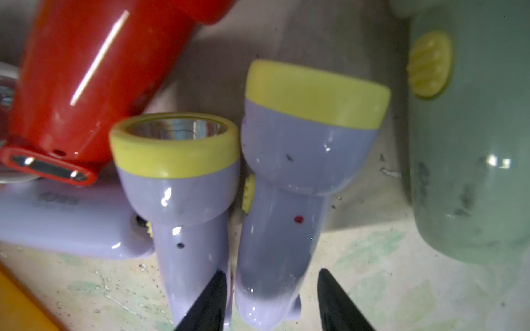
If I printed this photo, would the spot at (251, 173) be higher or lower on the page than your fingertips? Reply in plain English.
In the photo, the spot at (251, 173) appears higher than the fingertips.
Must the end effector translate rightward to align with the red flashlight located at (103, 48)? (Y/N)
N
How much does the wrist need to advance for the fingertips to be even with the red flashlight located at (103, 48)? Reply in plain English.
The approach-axis offset between the TCP and the red flashlight located at (103, 48) is 6 mm.
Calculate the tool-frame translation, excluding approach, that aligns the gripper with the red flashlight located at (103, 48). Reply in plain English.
In the gripper frame, pointing the fingers straight at the red flashlight located at (103, 48) calls for a shift of 53 mm left and 94 mm up.
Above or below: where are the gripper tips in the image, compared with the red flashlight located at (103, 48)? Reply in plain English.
In the image, the gripper tips are below the red flashlight located at (103, 48).
